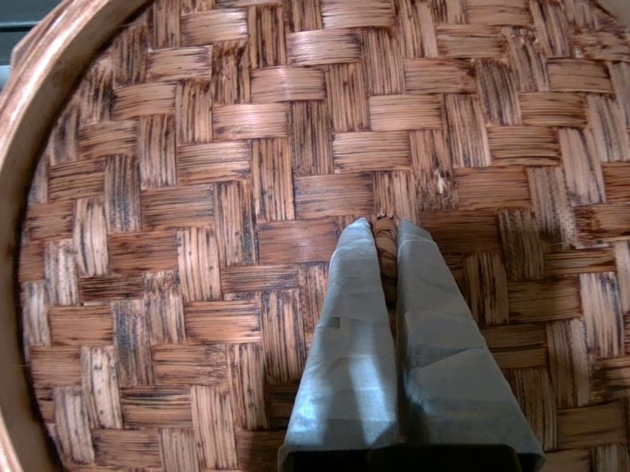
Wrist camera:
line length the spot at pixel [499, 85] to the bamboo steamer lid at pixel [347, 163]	57 millimetres.
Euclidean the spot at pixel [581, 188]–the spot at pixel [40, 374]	190 millimetres.
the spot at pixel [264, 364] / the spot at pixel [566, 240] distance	106 millimetres.
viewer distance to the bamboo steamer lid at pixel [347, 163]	137 millimetres.
